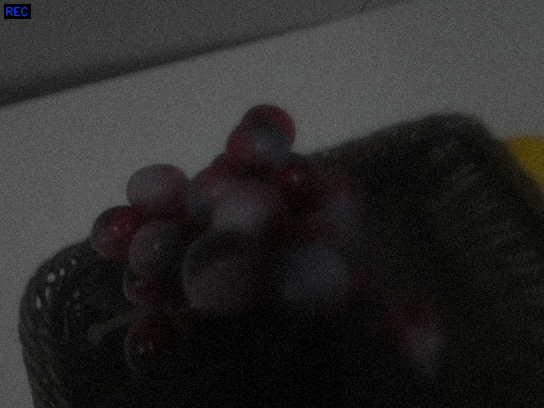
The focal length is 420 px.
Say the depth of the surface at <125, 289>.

105 mm

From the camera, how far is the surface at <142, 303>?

114 mm

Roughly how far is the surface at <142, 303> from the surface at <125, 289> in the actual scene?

10 mm

